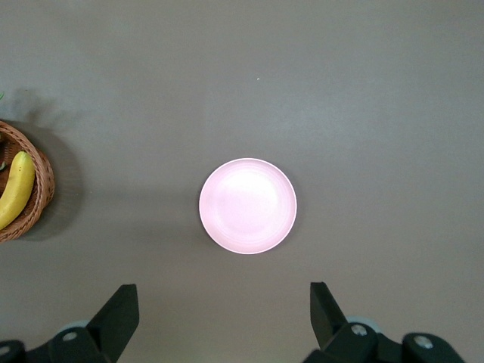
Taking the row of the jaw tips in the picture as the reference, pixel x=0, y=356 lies below it.
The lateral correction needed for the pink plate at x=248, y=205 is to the right.
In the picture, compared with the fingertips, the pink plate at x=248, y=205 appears higher.
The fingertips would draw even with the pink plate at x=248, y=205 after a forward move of 44 centimeters.
